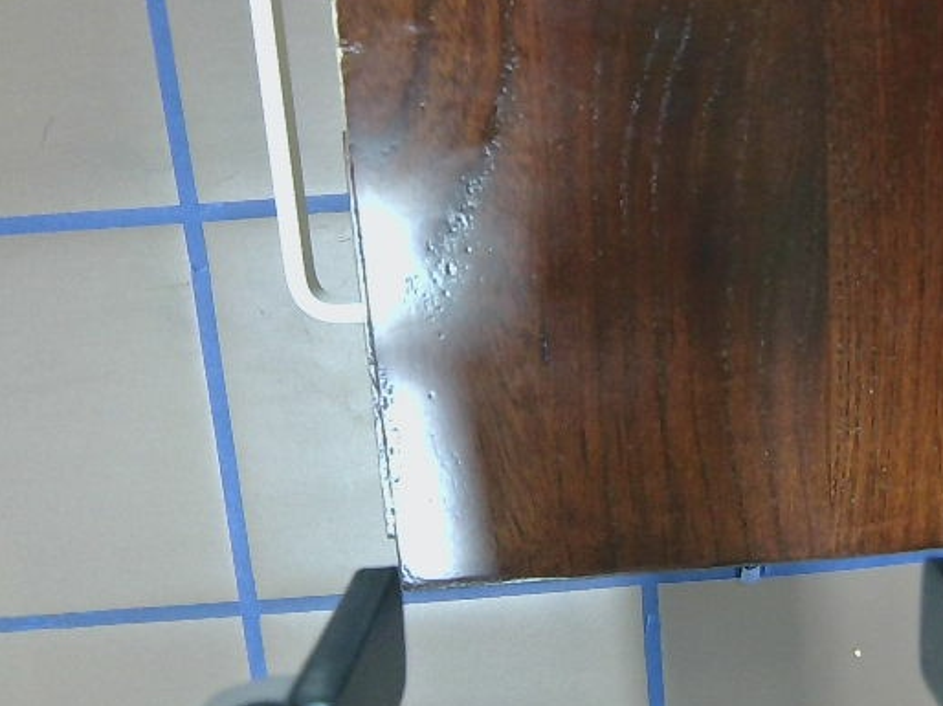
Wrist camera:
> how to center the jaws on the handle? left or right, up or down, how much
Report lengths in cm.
Left: 12.8 cm / up: 12.9 cm
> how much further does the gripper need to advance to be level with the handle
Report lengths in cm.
About 15.6 cm
